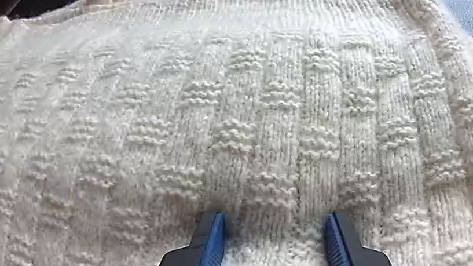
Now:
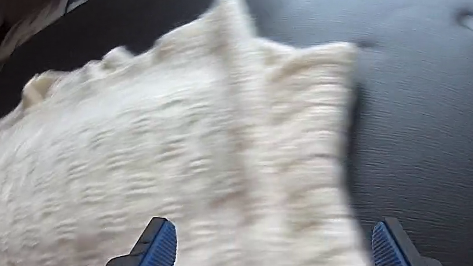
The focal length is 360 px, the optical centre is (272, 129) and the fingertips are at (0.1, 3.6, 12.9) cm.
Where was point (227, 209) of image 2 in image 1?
[451, 197]
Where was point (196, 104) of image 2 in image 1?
[387, 56]
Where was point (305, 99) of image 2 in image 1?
out of view
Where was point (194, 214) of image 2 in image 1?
[402, 197]
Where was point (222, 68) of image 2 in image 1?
[412, 26]
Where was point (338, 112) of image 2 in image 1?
out of view
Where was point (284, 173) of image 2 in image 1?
out of view
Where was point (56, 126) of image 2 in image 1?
[145, 30]
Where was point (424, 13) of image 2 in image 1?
out of view
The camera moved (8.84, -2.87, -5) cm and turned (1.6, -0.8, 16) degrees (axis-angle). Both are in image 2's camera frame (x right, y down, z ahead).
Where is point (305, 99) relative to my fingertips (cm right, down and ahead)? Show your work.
Match in image 1: out of view, so can't triangulate
Estimated depth ≈ 17.9 cm
Right of the camera = (x − centre x) × depth ÷ focal length = (305 − 272) × 17.9 ÷ 360 = 1.6 cm
Down from the camera = (y − centre y) × depth ÷ focal length = (99 − 129) × 17.9 ÷ 360 = -1.5 cm
From the fingertips = (right, down, depth) − fingertips = (1.6, -1.5, 17.9) − (0.1, 3.6, 12.9) = (1.5, -5.1, 5.0) cm
Would closing now pinch that exact spot? no
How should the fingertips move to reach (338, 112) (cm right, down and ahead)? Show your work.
Match in image 1: out of view, so can't triangulate
Estimated depth ≈ 17.2 cm
Right of the camera = (x − centre x) × depth ÷ focal length = (338 − 272) × 17.2 ÷ 360 = 3.2 cm
Down from the camera = (y − centre y) × depth ÷ focal length = (112 − 129) × 17.2 ÷ 360 = -0.8 cm
From the fingertips = (right, down, depth) − fingertips = (3.2, -0.8, 17.2) − (0.1, 3.6, 12.9) = (3.1, -4.4, 4.3) cm
Would closing now pinch that exact spot? no
